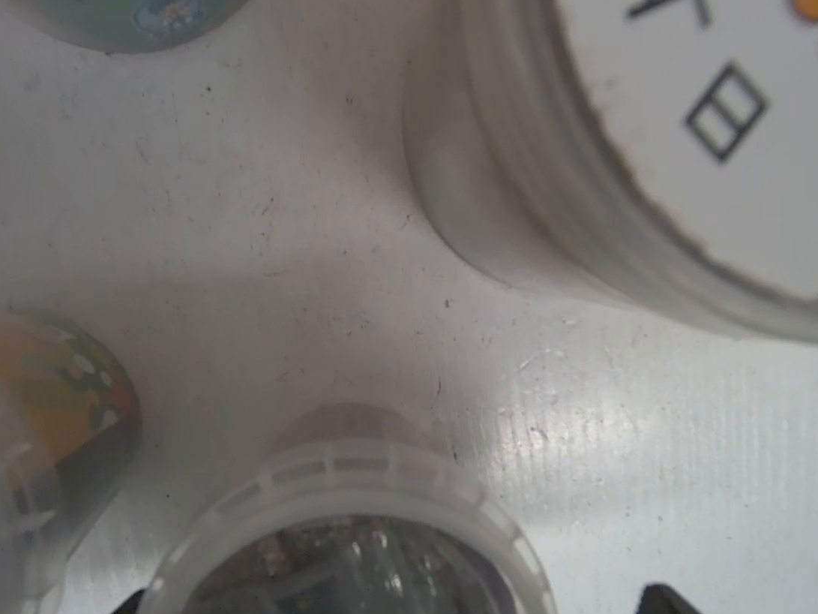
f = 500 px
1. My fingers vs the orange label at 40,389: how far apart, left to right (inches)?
2.4 in left
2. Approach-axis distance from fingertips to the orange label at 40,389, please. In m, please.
0.014 m
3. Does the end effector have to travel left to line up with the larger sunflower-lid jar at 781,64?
nope
